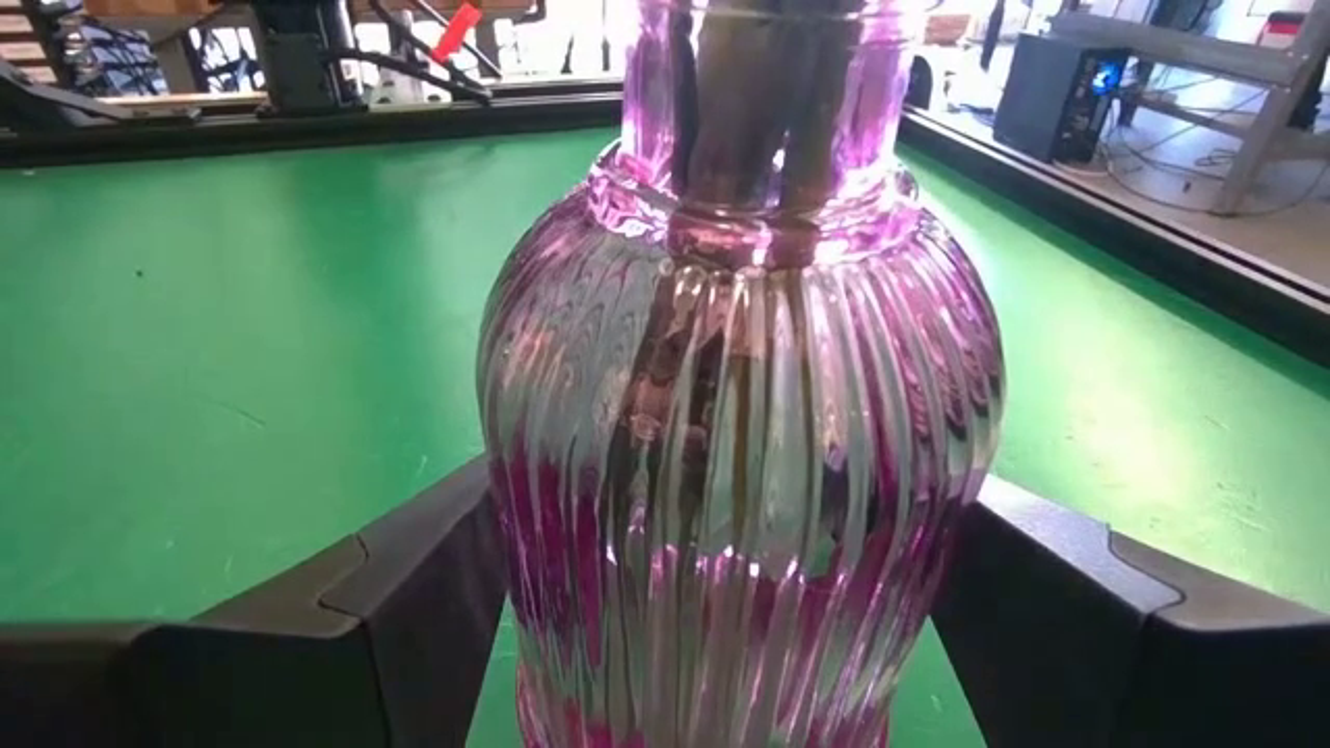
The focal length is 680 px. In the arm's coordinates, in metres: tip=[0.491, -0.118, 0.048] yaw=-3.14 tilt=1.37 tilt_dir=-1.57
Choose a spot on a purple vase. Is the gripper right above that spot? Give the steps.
Purple vase: at (740, 372)
Going straight down, the gripper lands at: (706, 676)
Error right in the picture ≈ -0.003 m
Error up in the picture ≈ -0.027 m (as if seen from straight overhead; perspective puts the point's pixel above the landing spot)
Picture right, in the arm's axes = (cos(yaw), sin(yaw)) = (cos(-3.14), sin(-3.14)) = (-1.000, -0.002)
Picture up, in the arm's axes = (-sin(yaw), cos(yaw)) = (0.002, -1.000)
Move = error right * picture right + error up * picture up = -0.003 * (-1.000, -0.002) + (-0.027) * (0.002, -1.000) = (0.003, 0.027) m
Target = tip + move = (0.491, -0.118) + (0.003, 0.027) = (0.494, -0.091) m
Length of the move = sqrt(0.003^2 + 0.027^2) = 0.027 m
Lined up (within 0.02 m)? 0.027 >= 0.02, so no
